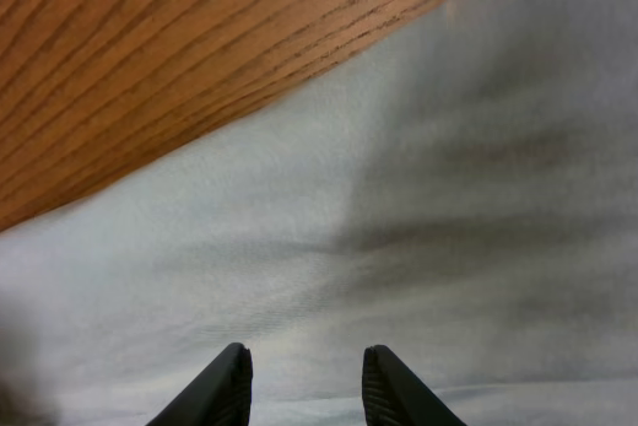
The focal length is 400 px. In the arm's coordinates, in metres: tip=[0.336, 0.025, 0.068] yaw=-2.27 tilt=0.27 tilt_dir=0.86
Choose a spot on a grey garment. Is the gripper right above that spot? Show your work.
Grey garment: pixel (441, 213)
Going straight down, the gripper lands at: (357, 231)
Offset right in the image ≈ 0.032 m
Offset up in the image ≈ 0.012 m
Image right, in the arm's axes = (cos(yaw), sin(yaw)) = (cos(-2.27), sin(-2.27)) = (-0.644, -0.765)
Image up, in the arm's axes = (-sin(yaw), cos(yaw)) = (0.765, -0.644)
Move = offset right · image right + offset up · image up = 0.032 · (-0.644, -0.765) + 0.012 · (0.765, -0.644) = (-0.011, -0.032) m
New position = tip + move = (0.336, 0.025) + (-0.011, -0.032) = (0.325, -0.007) m
Length of the move = √((-0.011)² + (-0.032)²) = 0.034 m
Lined up (within 0.02 m)? 0.034 ≥ 0.02, so no
